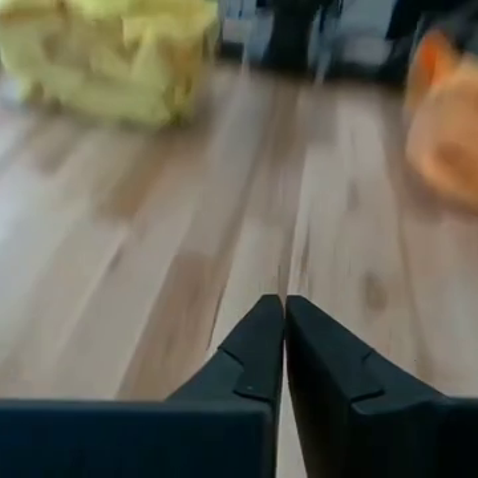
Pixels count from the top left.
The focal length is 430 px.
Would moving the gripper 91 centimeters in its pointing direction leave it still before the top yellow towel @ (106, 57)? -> No.
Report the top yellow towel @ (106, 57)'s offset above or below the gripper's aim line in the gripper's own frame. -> Up 8.3 centimeters.
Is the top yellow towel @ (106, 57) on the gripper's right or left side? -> Left.
